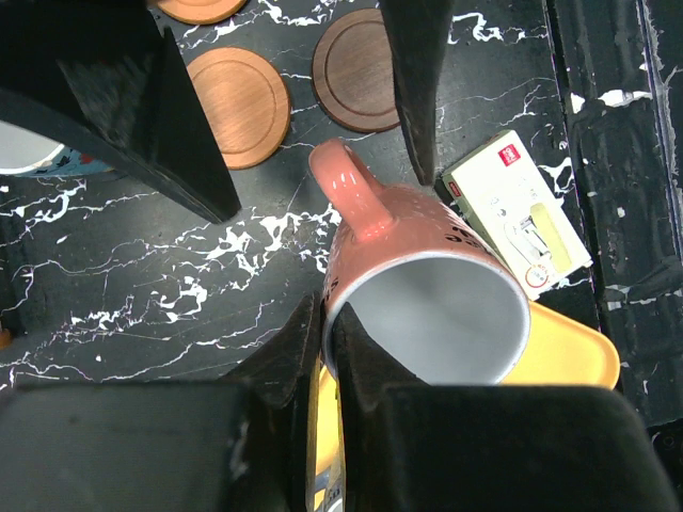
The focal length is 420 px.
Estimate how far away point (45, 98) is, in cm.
9.6
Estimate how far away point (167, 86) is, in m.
0.140
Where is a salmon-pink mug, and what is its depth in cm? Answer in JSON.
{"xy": [425, 285], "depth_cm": 18.1}
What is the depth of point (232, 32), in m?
0.316
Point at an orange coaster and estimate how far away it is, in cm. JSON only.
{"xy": [242, 95], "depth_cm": 31.6}
